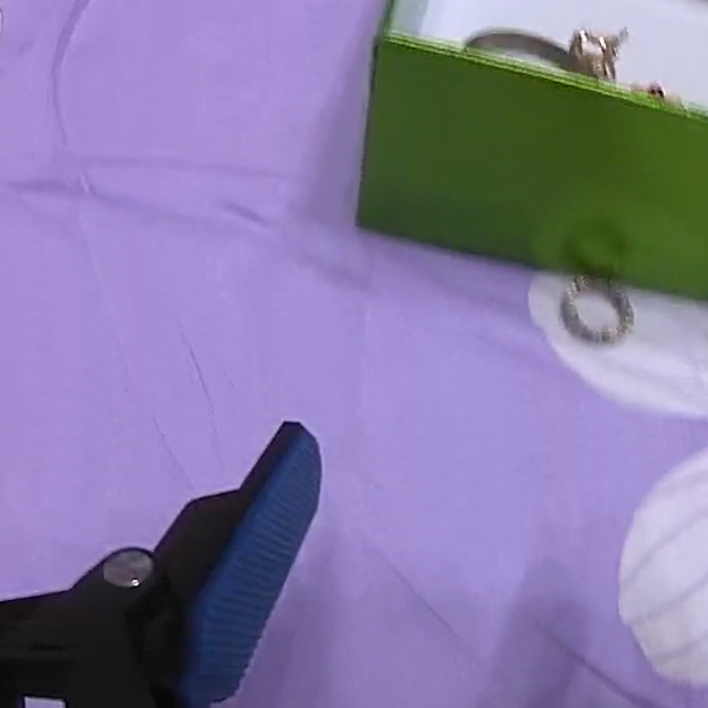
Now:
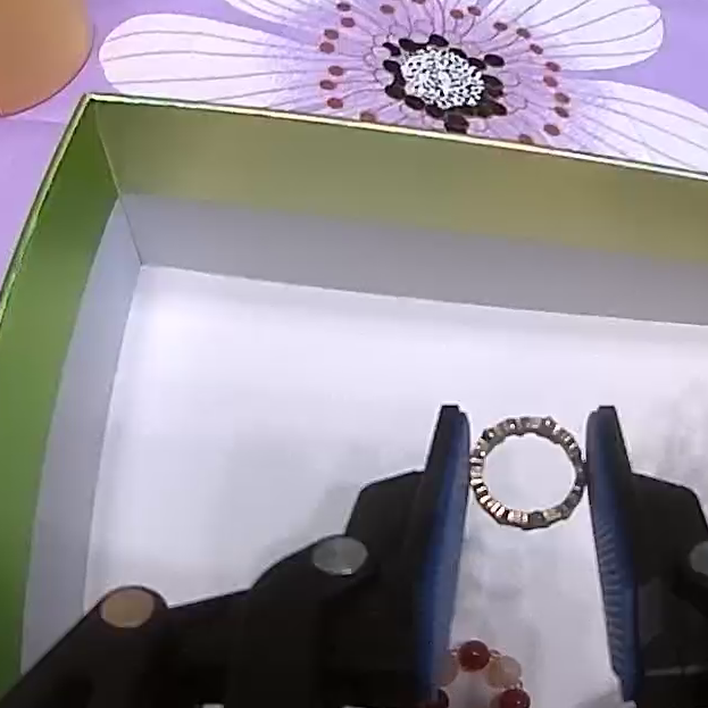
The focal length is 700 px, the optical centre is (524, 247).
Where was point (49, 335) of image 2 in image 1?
out of view
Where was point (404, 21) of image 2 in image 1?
out of view
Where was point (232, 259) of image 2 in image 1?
out of view
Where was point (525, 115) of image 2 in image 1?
out of view
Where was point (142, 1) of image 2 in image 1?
out of view
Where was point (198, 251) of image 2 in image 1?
out of view
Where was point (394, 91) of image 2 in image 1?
out of view
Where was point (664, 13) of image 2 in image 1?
out of view
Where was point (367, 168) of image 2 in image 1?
out of view
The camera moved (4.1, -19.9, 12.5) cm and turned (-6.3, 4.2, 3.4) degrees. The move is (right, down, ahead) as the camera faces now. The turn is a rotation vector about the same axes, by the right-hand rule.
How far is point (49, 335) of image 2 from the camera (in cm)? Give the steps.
In image 1: out of view, so can't triangulate
Estimated depth ≈ 12.2 cm
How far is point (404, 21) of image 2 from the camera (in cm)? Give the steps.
In image 1: out of view, so can't triangulate
Estimated depth ≈ 27.6 cm
